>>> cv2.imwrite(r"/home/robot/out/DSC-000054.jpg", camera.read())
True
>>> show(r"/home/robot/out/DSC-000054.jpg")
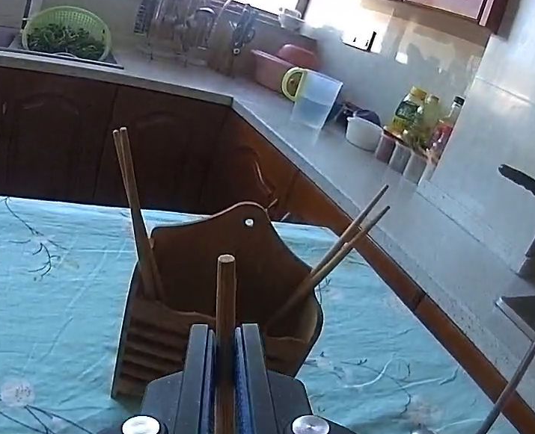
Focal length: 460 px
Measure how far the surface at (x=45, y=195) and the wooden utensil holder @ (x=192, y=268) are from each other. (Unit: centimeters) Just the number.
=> 114
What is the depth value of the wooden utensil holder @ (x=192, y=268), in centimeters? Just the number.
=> 38
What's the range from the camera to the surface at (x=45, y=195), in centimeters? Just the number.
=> 132
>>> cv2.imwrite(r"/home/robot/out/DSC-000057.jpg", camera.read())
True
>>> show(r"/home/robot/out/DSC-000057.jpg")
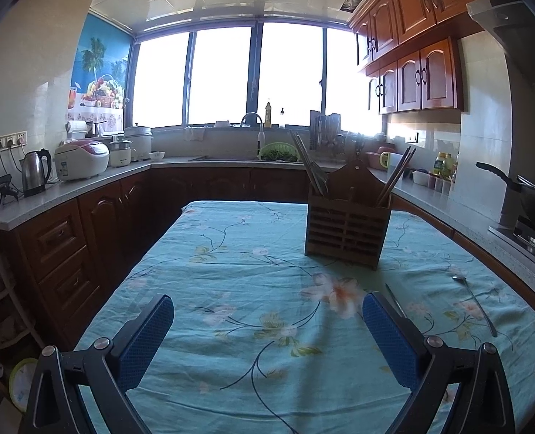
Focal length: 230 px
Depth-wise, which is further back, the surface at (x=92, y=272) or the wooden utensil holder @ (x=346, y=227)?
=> surface at (x=92, y=272)
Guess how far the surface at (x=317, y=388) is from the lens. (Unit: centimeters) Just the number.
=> 17
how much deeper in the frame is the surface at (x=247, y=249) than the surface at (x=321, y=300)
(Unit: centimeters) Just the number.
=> 14
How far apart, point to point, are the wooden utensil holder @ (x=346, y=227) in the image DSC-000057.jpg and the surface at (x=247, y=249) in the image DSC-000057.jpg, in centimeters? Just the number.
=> 19
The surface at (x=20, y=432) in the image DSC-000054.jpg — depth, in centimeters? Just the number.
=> 30
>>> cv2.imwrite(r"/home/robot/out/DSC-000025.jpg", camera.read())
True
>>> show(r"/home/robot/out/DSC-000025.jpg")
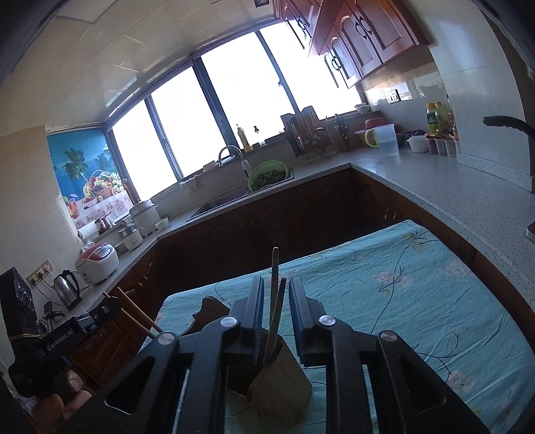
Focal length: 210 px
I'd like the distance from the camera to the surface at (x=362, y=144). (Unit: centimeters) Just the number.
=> 140
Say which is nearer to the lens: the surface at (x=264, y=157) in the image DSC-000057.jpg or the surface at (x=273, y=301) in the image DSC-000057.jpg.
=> surface at (x=273, y=301) in the image DSC-000057.jpg
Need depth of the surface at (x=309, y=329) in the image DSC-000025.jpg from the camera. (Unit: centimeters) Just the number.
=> 7
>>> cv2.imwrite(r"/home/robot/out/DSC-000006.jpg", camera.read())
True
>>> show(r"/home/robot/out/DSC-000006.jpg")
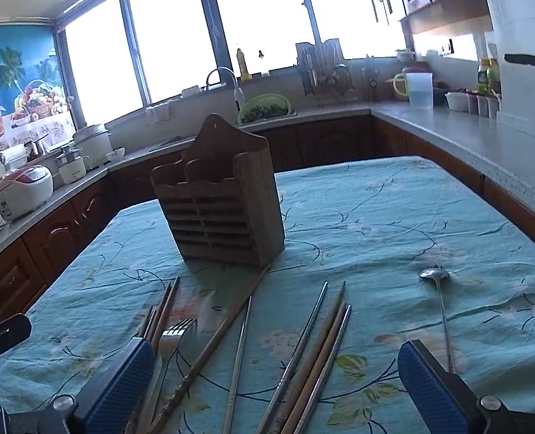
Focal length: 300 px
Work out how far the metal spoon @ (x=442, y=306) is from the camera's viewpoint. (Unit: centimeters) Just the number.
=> 23
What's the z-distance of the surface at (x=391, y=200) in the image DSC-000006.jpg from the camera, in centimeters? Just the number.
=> 45
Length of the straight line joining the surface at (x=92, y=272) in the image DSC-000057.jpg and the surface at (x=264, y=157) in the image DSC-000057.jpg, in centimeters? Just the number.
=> 135
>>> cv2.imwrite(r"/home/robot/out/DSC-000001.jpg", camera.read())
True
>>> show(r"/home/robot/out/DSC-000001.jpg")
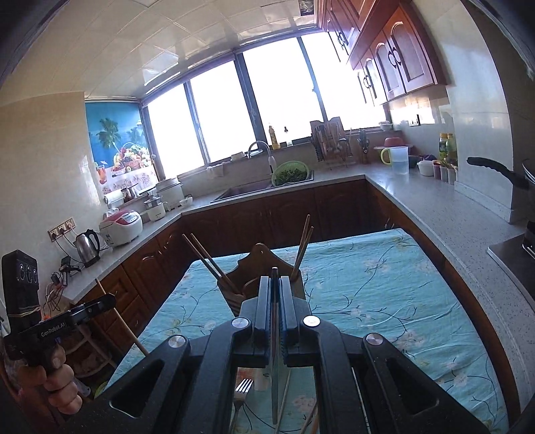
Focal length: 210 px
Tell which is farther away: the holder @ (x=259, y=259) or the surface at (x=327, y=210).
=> surface at (x=327, y=210)
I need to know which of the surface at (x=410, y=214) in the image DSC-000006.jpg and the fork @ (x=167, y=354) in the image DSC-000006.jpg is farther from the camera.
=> surface at (x=410, y=214) in the image DSC-000006.jpg
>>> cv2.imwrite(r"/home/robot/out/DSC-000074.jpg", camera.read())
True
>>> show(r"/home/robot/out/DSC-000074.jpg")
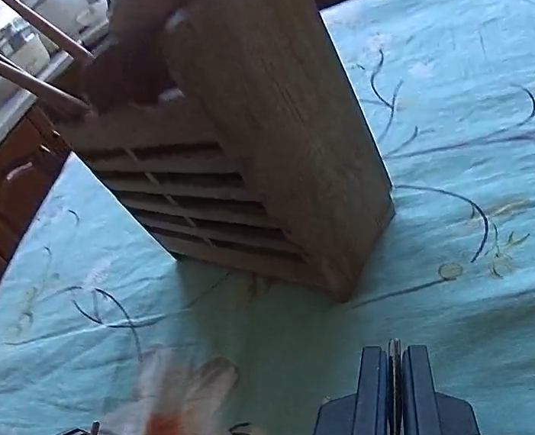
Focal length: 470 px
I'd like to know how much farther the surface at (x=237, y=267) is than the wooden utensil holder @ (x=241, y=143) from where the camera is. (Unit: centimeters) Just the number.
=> 10
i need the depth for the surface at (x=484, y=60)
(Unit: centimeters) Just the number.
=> 28
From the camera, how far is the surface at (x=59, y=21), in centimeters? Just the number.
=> 161
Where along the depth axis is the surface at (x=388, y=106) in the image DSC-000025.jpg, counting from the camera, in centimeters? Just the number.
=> 121
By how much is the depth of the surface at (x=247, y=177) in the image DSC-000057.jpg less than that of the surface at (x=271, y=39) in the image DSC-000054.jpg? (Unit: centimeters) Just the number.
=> 47
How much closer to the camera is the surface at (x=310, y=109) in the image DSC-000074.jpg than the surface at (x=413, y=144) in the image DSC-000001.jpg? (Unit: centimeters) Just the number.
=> 112
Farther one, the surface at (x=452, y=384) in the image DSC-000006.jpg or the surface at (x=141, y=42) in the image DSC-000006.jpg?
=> surface at (x=141, y=42) in the image DSC-000006.jpg
